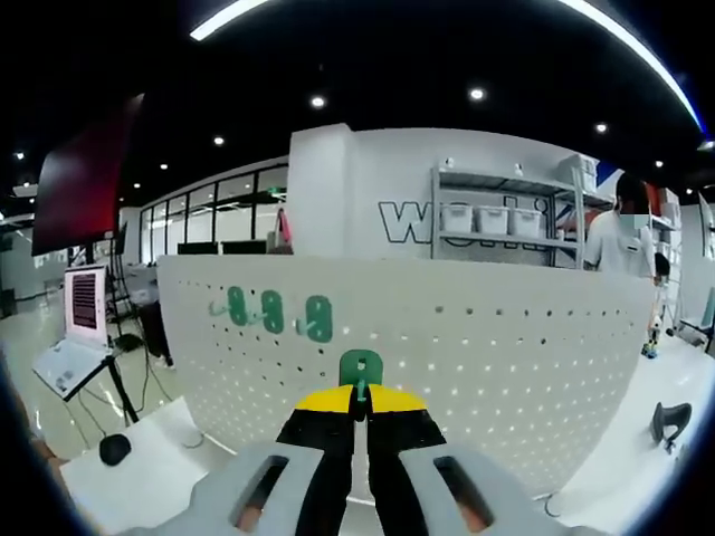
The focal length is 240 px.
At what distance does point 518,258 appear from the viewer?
2.194 m

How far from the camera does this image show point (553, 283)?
0.490 feet

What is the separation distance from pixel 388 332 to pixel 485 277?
0.091 m

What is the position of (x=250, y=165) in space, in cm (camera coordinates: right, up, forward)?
(-191.9, 192.8, 346.5)

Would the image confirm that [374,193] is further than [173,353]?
Yes

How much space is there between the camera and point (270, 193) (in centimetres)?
342.5

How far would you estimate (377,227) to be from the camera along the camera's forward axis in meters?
2.615

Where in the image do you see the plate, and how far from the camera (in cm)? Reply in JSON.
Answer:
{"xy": [503, 357], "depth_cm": 16.9}

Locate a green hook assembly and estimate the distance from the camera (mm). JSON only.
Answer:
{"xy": [361, 367], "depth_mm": 127}

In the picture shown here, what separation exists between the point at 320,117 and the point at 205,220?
308.3cm

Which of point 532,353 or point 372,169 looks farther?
point 372,169

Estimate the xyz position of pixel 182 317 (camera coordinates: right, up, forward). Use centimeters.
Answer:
(-26.6, -6.1, 27.5)

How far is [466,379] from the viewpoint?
0.180 m

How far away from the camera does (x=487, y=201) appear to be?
2.243 metres

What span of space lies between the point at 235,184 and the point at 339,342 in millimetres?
4454

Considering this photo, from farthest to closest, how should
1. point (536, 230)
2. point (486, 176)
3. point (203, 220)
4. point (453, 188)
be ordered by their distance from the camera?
point (203, 220)
point (453, 188)
point (486, 176)
point (536, 230)

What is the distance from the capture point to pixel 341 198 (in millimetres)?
2421

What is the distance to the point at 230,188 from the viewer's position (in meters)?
3.663

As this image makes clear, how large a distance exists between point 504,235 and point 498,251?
1.990 feet
